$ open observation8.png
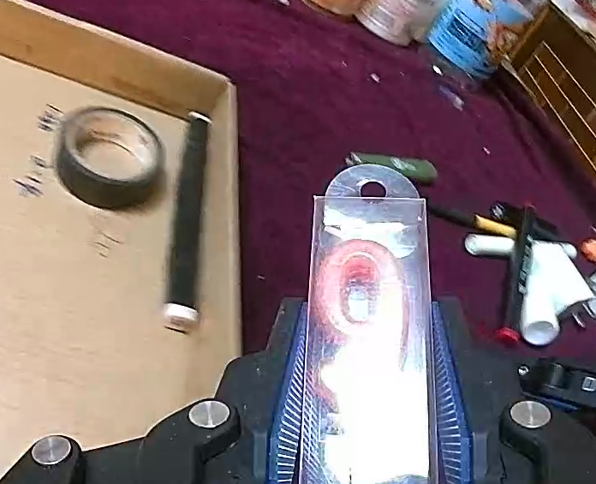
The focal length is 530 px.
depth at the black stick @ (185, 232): 25.1 centimetres
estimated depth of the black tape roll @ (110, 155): 27.1 centimetres
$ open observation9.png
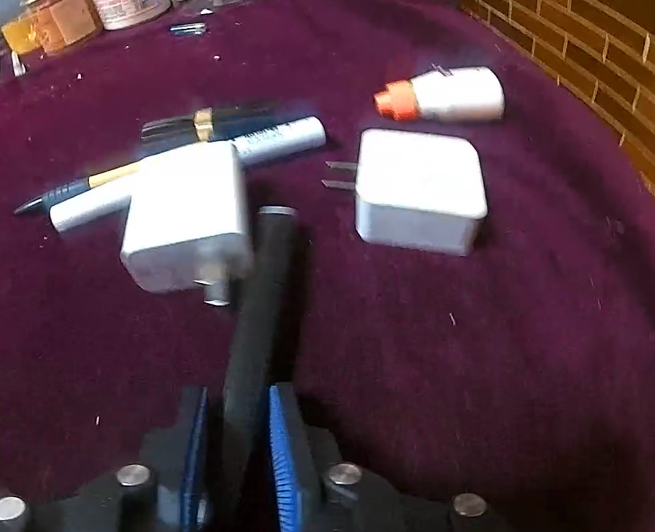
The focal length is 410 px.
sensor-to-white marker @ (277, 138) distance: 18.9 centimetres
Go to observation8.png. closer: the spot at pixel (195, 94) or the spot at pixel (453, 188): the spot at pixel (195, 94)
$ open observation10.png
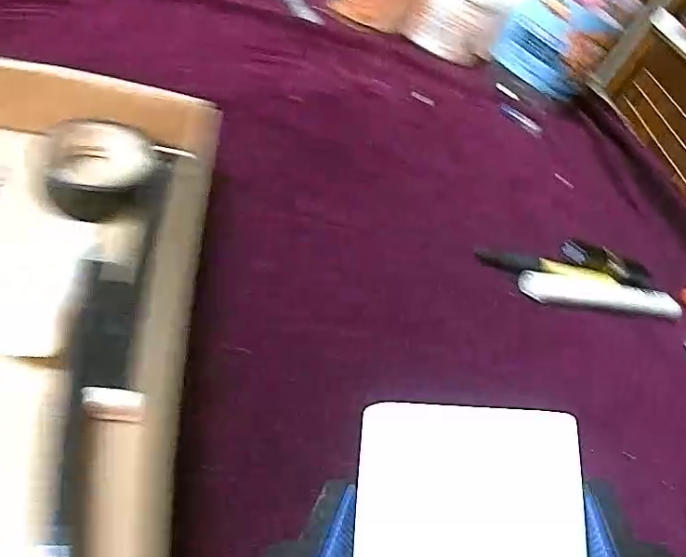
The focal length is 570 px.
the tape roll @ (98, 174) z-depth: 25.0 centimetres
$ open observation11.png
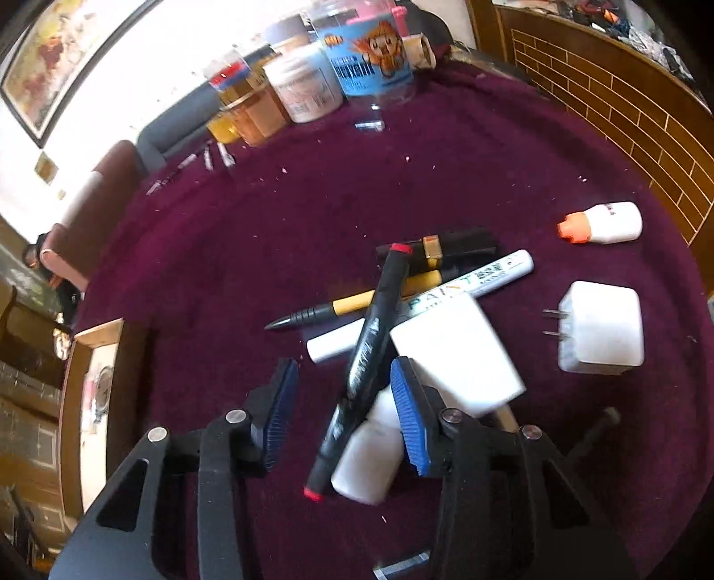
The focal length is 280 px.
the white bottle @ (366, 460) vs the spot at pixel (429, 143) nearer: the white bottle @ (366, 460)
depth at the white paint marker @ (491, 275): 13.5 centimetres
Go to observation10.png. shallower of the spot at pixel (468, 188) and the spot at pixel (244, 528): the spot at pixel (244, 528)
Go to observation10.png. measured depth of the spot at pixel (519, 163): 45.2 centimetres
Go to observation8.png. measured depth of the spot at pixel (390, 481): 9.6 centimetres
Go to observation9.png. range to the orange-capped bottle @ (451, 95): 19.8 centimetres
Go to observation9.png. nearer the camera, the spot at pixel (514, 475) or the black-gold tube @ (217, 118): the spot at pixel (514, 475)
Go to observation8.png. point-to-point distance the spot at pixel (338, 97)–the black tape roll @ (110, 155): 23.3 centimetres
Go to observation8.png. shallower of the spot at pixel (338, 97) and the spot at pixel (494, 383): the spot at pixel (494, 383)
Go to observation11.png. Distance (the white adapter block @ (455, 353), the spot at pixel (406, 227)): 10.5 centimetres
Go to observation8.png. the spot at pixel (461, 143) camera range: 50.7 centimetres
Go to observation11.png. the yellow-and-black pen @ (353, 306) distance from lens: 16.4 centimetres
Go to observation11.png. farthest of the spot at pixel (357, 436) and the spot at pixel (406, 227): the spot at pixel (406, 227)
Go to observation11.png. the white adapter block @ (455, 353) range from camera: 11.4 centimetres
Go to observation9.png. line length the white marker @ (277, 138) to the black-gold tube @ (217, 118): 3.6 centimetres
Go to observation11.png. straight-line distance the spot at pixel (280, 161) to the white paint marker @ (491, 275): 27.2 centimetres
